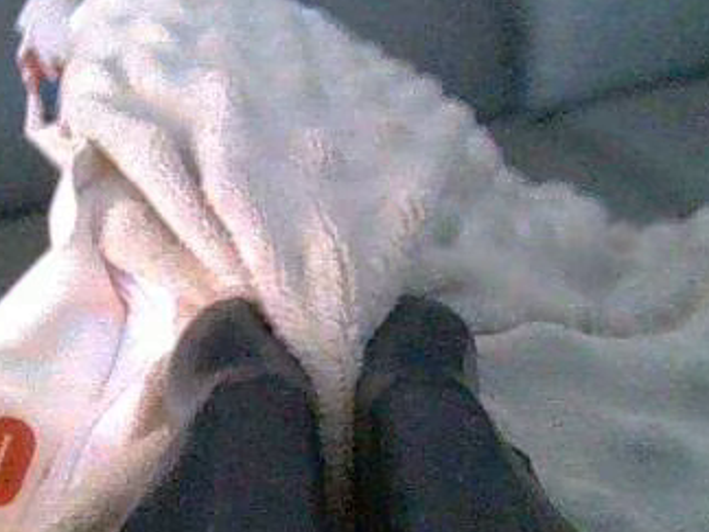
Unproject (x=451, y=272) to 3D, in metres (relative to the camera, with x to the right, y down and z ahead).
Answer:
(0.013, 0.001, 0.121)

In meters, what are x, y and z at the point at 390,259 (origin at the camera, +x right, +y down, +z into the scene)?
(0.004, -0.001, 0.102)

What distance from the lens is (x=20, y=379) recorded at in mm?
133

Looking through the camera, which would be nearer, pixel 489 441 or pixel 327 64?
pixel 489 441

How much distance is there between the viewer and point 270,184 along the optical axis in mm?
110

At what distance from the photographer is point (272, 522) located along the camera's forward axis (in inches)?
2.45

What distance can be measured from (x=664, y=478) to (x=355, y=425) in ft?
0.140

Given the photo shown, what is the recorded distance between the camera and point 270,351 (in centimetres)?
8.5

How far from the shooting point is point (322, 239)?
0.101 meters

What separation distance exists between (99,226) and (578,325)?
7.3 cm

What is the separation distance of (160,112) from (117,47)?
0.033m

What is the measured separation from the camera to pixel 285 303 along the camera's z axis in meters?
0.093

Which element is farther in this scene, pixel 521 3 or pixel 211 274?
pixel 521 3

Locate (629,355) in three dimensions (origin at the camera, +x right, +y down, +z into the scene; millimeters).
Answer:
(37, 12, 124)

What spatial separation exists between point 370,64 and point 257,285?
0.275ft

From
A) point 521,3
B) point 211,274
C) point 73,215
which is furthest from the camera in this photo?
point 521,3

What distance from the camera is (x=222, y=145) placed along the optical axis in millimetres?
117

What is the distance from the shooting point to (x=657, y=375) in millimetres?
121

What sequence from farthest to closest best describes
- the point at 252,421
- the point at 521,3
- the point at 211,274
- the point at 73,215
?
the point at 521,3 → the point at 73,215 → the point at 211,274 → the point at 252,421

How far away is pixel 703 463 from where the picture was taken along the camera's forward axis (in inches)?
4.27

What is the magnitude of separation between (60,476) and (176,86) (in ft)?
0.200

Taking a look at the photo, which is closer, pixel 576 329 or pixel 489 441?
pixel 489 441

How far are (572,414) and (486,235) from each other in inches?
1.27
